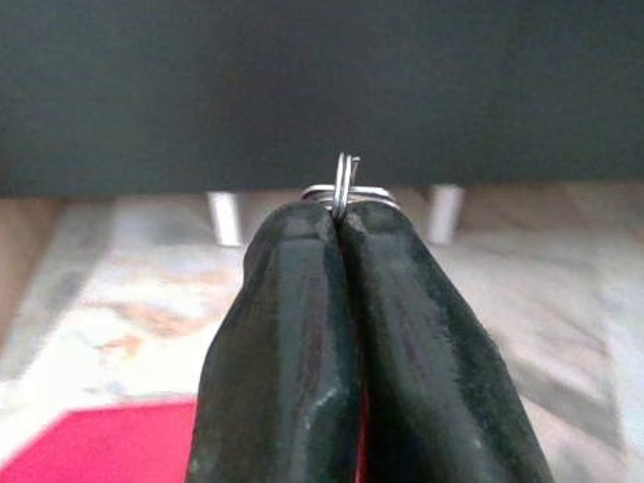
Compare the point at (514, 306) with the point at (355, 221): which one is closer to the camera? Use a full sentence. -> Of the two, the point at (514, 306) and the point at (355, 221), the one nearest the camera is the point at (355, 221).
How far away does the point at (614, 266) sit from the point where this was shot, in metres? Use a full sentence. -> In this image, the depth of the point at (614, 266) is roughly 1.023 m.
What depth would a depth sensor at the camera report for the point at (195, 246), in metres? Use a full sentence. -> The distance from the camera to the point at (195, 246) is 1.062 m.
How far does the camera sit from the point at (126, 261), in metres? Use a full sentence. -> The estimated depth of the point at (126, 261) from the camera is 1.034 m.
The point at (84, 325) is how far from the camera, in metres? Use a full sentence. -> The scene depth at the point at (84, 325) is 0.933 m.
